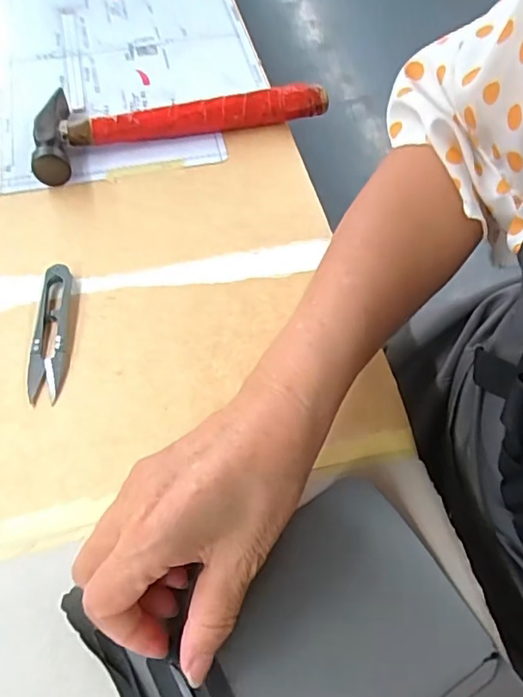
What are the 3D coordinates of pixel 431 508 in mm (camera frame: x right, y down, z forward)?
(96, 91, 300)

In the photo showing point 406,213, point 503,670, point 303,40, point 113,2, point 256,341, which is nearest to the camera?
point 503,670

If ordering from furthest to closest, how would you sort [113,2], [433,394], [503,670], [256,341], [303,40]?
[303,40], [113,2], [433,394], [256,341], [503,670]

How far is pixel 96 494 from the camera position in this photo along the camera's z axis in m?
0.306

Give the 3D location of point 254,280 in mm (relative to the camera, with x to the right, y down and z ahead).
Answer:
(-5, -48, 394)

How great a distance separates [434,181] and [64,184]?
28.8 cm

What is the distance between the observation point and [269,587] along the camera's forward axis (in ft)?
0.874

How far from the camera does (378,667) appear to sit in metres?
0.252

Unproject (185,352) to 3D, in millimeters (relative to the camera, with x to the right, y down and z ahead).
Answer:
(-50, 3, 359)

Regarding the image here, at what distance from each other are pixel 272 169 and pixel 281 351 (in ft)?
0.762

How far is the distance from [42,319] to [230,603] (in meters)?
0.230

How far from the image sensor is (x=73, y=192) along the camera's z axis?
44.5 cm

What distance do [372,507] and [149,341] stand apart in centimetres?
17.9

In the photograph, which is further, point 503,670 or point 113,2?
point 113,2

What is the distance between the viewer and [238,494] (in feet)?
0.764

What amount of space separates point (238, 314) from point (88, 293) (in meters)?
0.106

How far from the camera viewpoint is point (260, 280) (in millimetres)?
393

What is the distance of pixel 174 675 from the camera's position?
253 mm

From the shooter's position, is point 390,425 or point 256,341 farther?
point 256,341

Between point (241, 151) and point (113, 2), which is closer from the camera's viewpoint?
point (241, 151)

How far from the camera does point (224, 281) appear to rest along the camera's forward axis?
1.289ft

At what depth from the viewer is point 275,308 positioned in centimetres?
37.7

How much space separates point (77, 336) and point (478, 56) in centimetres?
29.0
